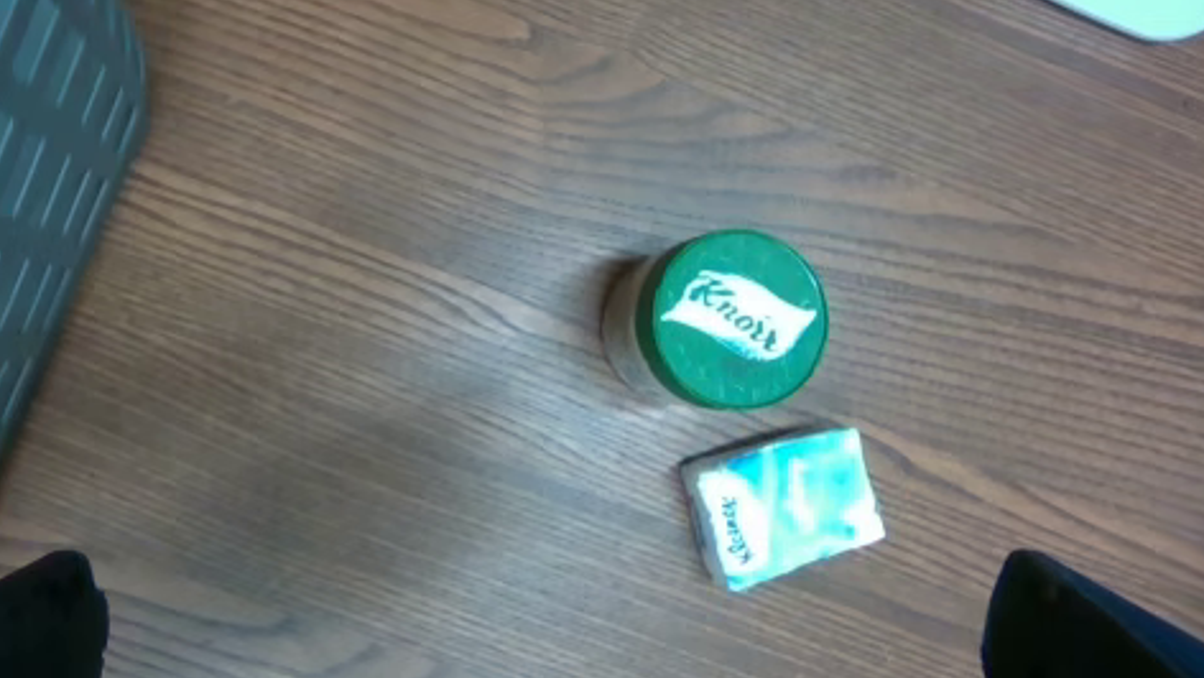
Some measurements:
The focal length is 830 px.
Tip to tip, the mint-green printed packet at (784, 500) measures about eight centimetres.
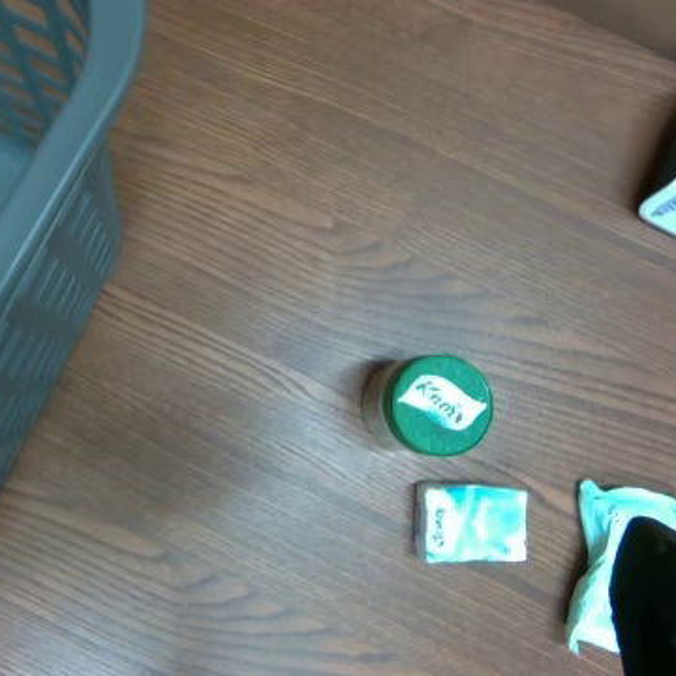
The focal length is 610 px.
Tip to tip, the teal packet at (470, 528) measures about eight centimetres.
